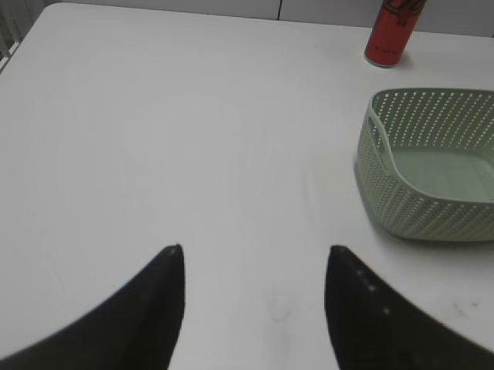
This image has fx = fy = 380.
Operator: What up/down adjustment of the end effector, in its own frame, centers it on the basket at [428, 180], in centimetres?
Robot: 8.5 down
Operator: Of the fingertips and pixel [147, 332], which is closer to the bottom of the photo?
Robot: pixel [147, 332]
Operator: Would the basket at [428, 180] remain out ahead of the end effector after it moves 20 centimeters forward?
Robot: yes
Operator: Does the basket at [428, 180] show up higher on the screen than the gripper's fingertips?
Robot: yes
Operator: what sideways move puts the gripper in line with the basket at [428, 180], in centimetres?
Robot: 19.8 to the right
